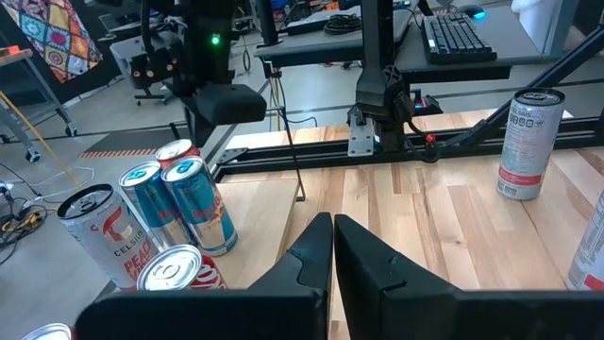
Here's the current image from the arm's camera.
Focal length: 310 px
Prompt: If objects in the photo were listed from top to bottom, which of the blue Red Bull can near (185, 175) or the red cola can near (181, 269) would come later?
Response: the red cola can

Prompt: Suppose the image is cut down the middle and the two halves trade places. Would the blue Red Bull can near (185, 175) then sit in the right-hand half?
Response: yes

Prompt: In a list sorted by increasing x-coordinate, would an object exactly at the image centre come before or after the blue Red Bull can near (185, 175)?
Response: after

